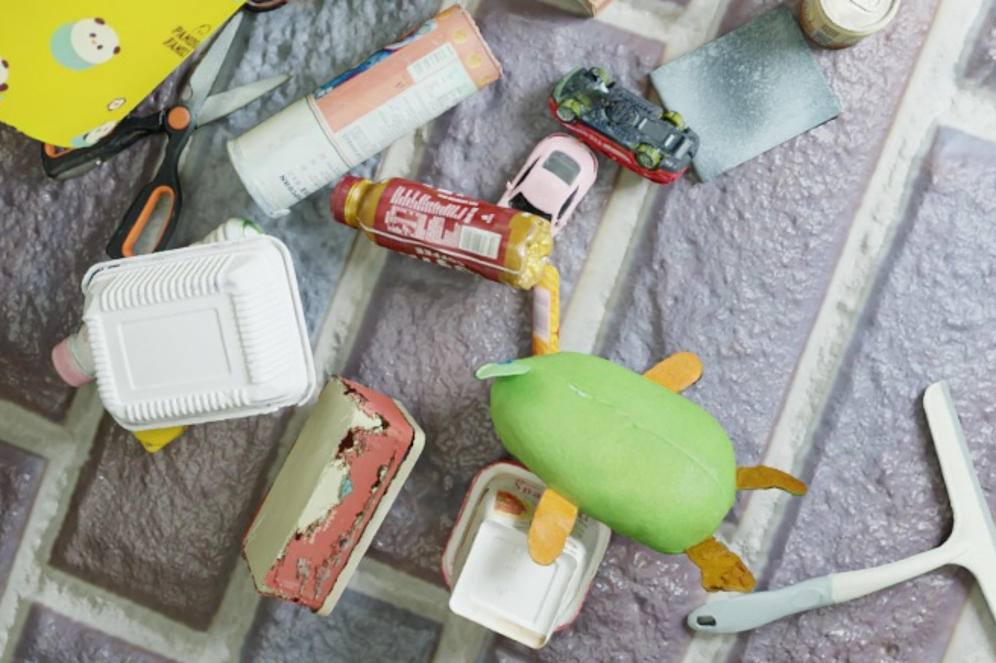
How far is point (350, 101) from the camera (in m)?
1.046
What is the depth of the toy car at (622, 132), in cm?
106.8
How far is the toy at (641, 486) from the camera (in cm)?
102.2
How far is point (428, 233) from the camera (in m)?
1.046
